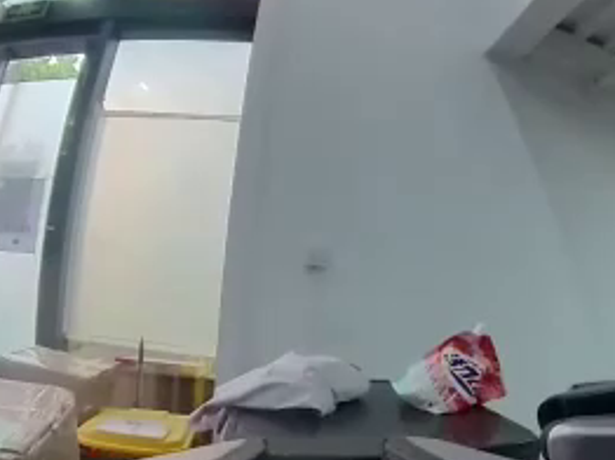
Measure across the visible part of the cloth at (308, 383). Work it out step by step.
True span ≈ 33.5 cm
Edge pixels: (215, 396), (364, 376)
Span in the image = sqrt((364 - 215)^2 + (396 - 376)^2) = 150 px
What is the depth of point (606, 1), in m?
1.242
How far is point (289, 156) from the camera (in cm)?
143.6
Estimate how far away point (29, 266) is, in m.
1.553
